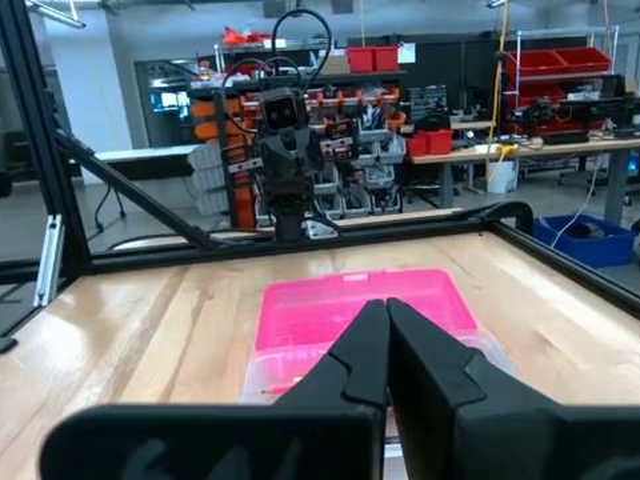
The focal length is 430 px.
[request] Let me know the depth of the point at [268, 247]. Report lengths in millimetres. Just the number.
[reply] 705
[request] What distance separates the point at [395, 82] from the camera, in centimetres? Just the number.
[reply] 215.1
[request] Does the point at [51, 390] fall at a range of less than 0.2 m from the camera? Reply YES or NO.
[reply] NO
